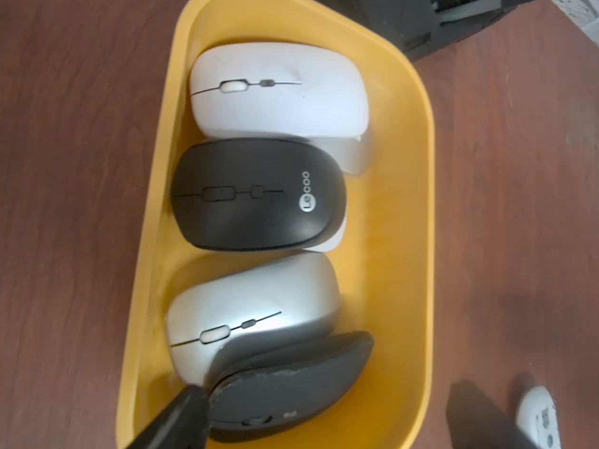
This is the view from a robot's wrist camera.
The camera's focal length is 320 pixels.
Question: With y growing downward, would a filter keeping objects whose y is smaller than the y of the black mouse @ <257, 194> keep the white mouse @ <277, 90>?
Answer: yes

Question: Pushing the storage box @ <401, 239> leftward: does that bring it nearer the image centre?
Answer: yes

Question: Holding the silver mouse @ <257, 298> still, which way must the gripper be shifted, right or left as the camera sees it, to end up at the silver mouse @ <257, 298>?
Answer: left

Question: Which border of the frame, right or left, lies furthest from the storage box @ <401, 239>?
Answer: left

